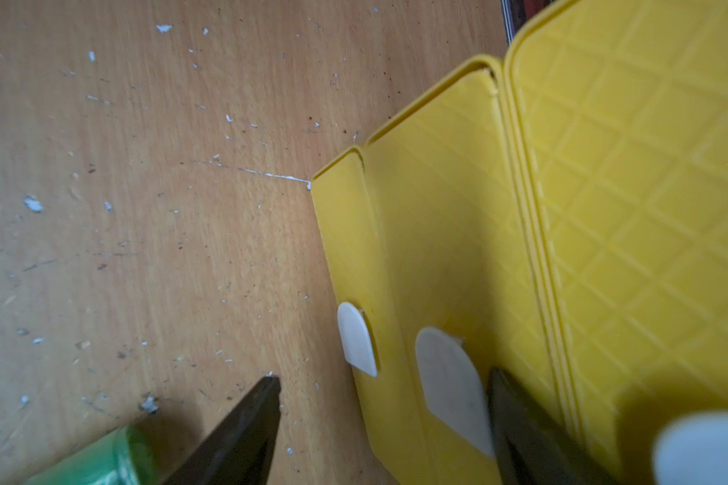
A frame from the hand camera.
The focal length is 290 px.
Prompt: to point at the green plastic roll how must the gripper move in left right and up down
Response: Left by 107 mm / down by 44 mm.

